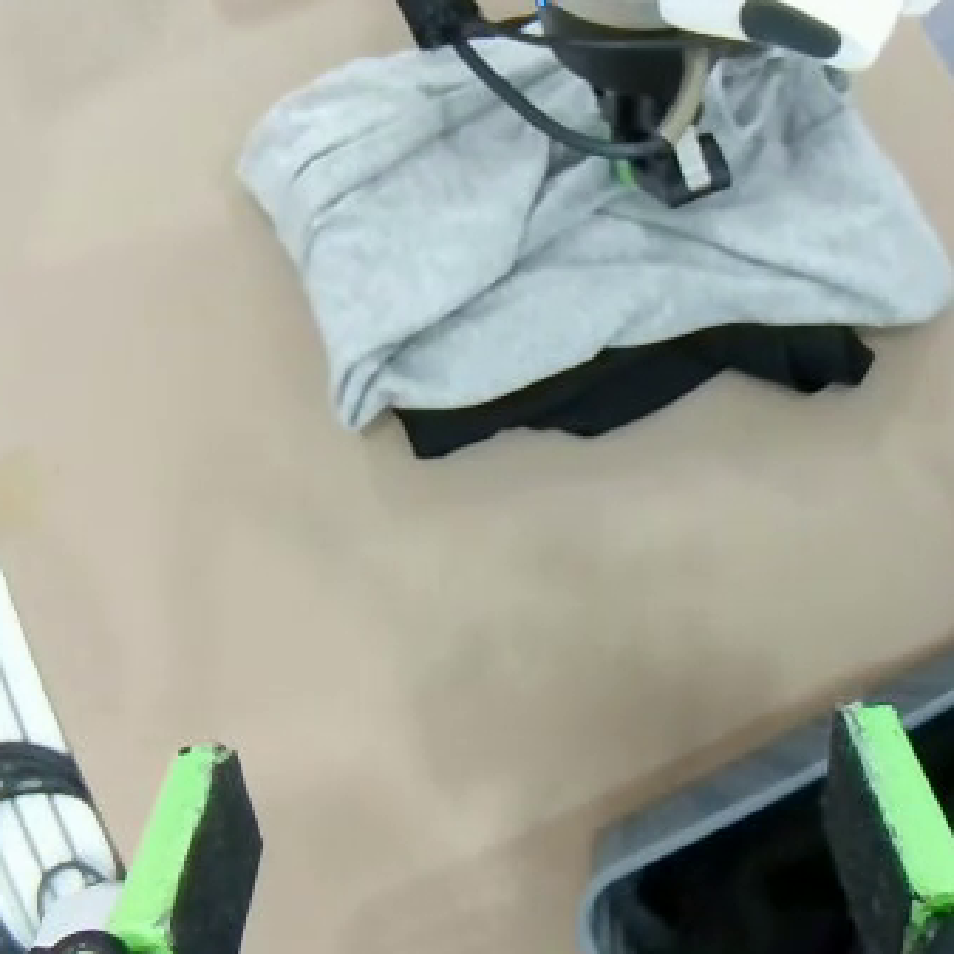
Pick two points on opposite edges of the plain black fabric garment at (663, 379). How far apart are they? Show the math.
Physical size ≈ 22.5 cm
Edges: (406, 430), (862, 341)
Size in the image = √((862 − 406)² + (430 − 341)²) = 465 px
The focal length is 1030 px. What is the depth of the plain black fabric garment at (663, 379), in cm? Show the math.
Depth = focal length × physical size / size in the image = 1030 × 22.5 / 465 = 49.8 cm
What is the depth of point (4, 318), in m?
0.505
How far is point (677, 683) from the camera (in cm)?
49.7
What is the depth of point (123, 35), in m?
0.529
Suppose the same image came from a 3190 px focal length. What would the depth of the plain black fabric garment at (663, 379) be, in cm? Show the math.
Depth = focal length × physical size / size in the image = 3190 × 22.5 / 465 = 154.4 cm
